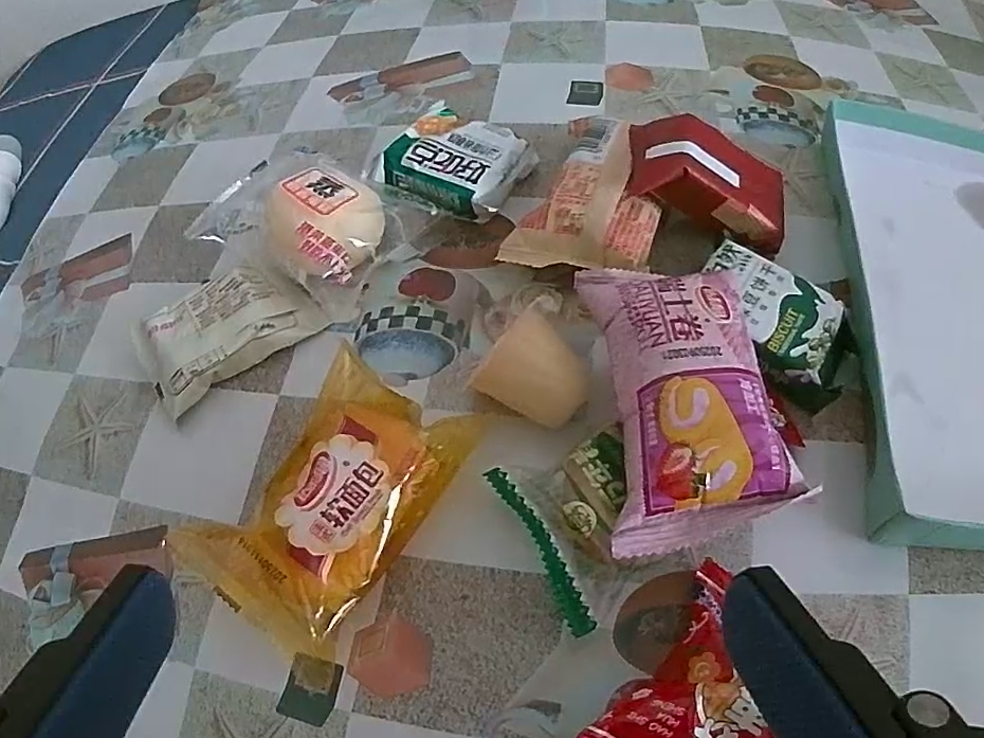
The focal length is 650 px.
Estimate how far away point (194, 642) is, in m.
0.229
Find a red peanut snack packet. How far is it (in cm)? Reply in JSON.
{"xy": [685, 735], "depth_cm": 15.0}
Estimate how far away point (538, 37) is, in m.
0.392
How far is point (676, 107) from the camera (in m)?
0.334
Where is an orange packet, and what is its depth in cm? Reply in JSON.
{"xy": [367, 472], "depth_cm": 21.0}
